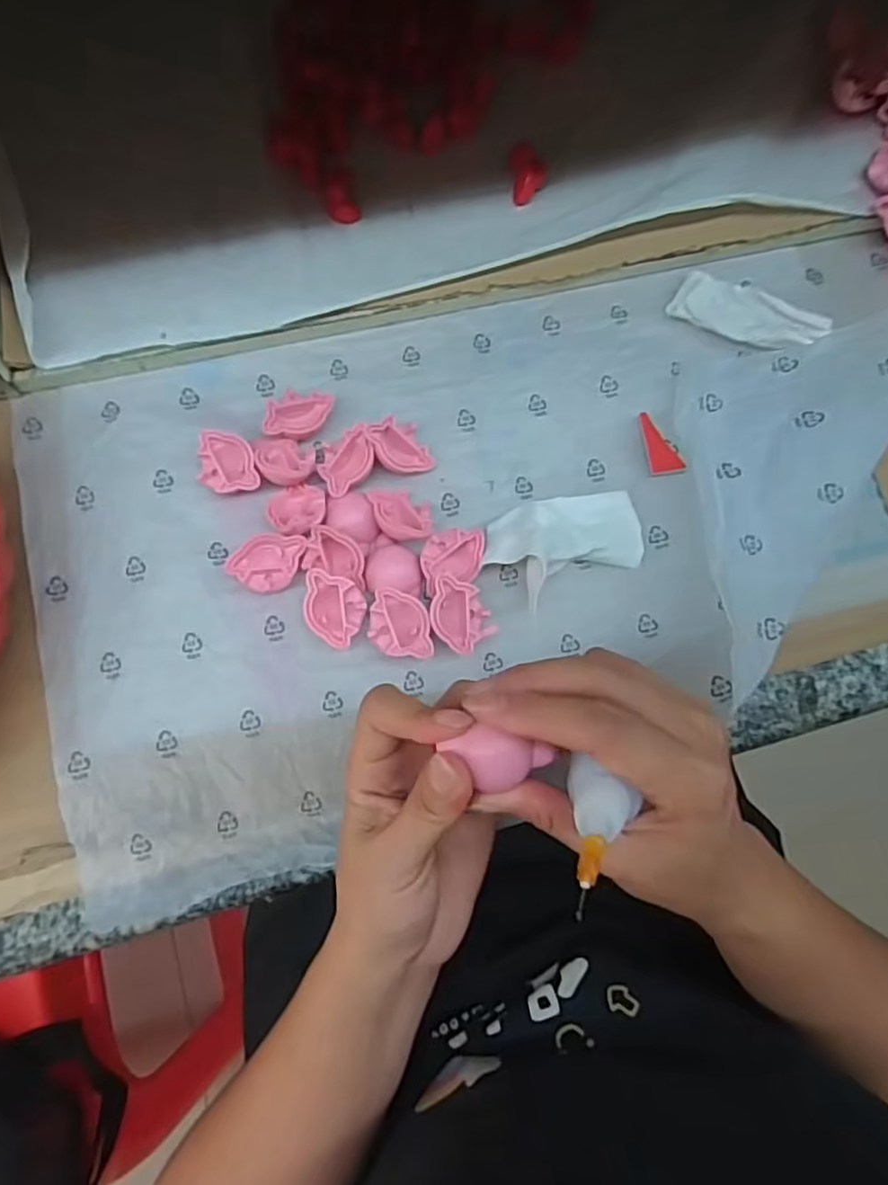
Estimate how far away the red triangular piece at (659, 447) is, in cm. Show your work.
Opposite edges: (647, 412), (660, 475)
Actual span ~ 3.2 cm
Apparent span = sqrt((660 - 647)**2 + (475 - 412)**2) = 64 px
Focal length ~ 670 px
Depth = focal length * actual span / apparent span = 670 * 3.2 / 64 = 33.5 cm
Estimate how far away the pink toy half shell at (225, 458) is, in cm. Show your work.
Opposite edges: (229, 432), (229, 495)
Actual span ~ 3.0 cm
Apparent span = 495 - 432 = 63 px
Depth = focal length * actual span / apparent span = 670 * 3.0 / 63 = 31.9 cm
